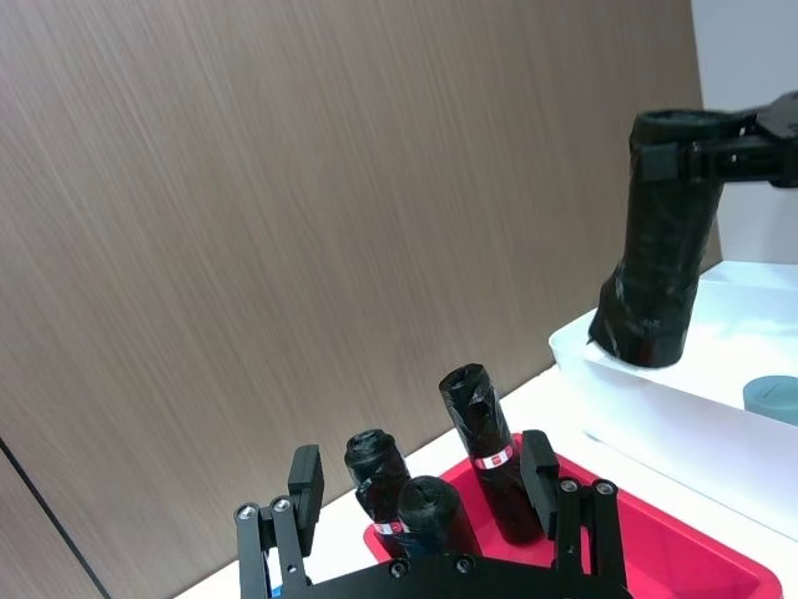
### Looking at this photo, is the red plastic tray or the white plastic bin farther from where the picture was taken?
white plastic bin

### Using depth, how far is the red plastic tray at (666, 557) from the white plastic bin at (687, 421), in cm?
10.8

